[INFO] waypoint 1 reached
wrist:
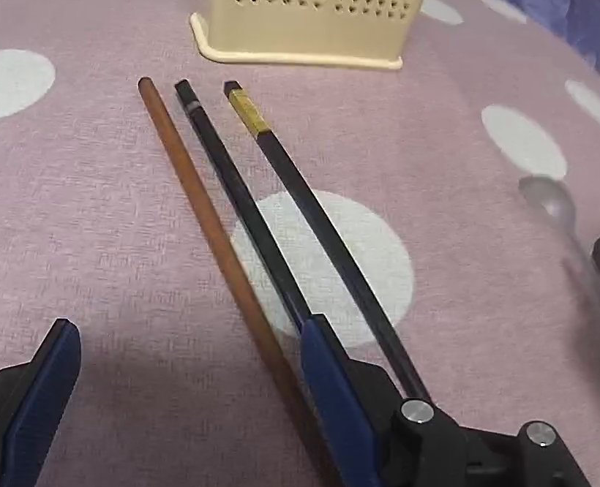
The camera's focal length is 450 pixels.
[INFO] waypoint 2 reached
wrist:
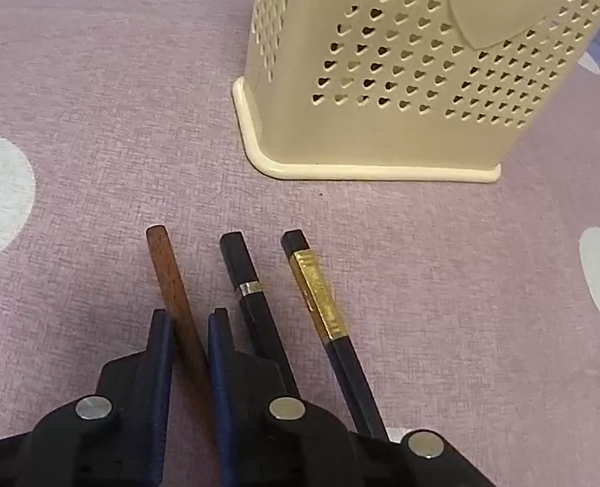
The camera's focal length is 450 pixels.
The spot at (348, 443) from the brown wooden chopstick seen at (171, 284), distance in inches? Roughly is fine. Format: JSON {"estimate_in": 3}
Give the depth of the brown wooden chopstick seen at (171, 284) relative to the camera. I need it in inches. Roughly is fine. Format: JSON {"estimate_in": 5}
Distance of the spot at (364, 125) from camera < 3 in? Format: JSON {"estimate": false}
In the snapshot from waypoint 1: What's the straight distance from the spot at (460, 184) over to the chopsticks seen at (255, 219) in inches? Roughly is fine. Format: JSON {"estimate_in": 4}
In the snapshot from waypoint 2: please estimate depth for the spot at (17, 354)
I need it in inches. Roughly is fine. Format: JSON {"estimate_in": 4}
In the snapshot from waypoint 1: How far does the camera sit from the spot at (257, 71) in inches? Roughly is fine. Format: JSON {"estimate_in": 9}
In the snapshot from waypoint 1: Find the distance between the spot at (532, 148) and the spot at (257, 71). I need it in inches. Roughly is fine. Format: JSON {"estimate_in": 7}
